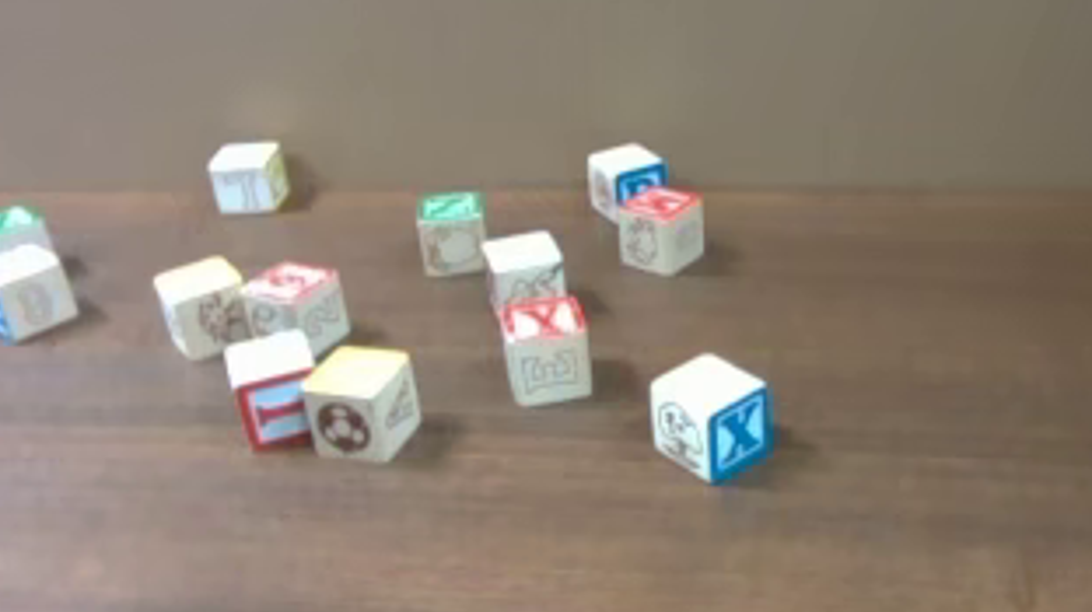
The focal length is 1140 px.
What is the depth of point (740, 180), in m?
0.633
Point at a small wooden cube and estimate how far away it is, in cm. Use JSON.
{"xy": [362, 389], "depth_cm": 41.3}
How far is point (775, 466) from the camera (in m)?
0.410
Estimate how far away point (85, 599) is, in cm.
36.2
